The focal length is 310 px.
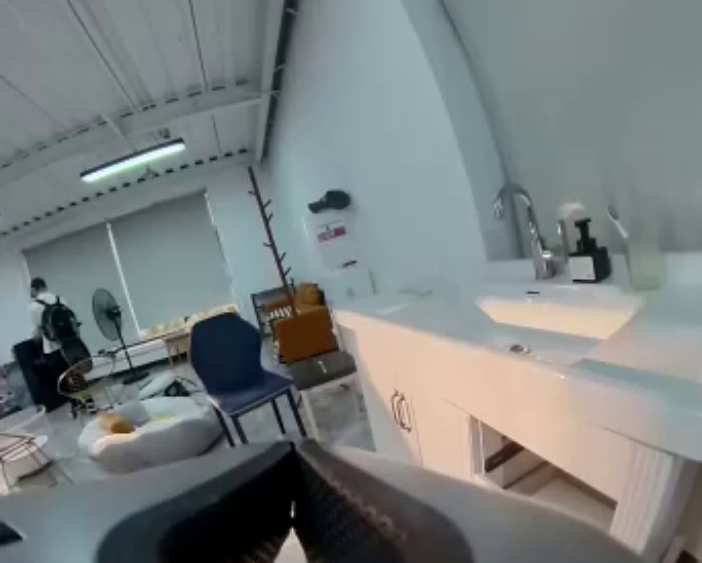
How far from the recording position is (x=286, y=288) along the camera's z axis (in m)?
2.18

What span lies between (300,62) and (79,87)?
6.196 feet

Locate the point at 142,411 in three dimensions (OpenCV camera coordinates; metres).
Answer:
(-1.633, 1.052, 2.003)

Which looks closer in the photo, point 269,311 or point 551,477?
point 551,477

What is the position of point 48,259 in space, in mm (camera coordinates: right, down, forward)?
(-4447, -358, 3295)

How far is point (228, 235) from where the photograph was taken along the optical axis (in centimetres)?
421.3

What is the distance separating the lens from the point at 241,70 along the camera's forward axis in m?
2.55

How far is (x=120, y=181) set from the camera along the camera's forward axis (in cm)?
348.1

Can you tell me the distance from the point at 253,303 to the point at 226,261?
2.391 ft

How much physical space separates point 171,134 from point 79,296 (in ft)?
9.17

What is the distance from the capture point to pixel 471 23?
91.5 cm

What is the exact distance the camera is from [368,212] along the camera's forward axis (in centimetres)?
186.1

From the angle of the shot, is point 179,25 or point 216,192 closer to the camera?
point 179,25

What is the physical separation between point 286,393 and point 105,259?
12.955ft

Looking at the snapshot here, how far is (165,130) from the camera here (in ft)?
9.77

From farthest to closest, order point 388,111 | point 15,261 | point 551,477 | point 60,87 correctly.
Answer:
point 15,261 → point 60,87 → point 388,111 → point 551,477

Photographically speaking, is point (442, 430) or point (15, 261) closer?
point (442, 430)

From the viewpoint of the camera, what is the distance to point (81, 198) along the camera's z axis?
3.41 meters

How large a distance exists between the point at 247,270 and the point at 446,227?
366.7 centimetres

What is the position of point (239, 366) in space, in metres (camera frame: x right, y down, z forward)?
(-0.650, 0.505, 1.698)

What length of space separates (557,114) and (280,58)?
2.54 meters

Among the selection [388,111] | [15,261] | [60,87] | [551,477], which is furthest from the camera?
[15,261]

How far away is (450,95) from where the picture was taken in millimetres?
1007
